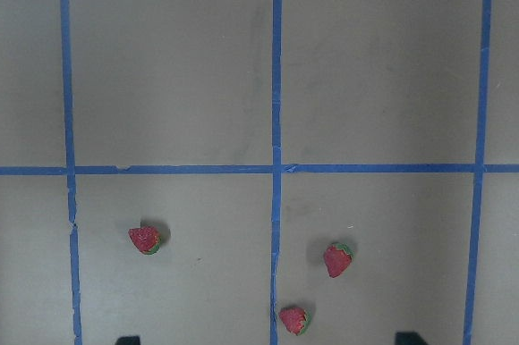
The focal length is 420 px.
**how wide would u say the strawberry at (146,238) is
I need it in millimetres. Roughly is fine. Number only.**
30

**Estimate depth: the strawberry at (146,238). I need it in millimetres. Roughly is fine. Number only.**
474

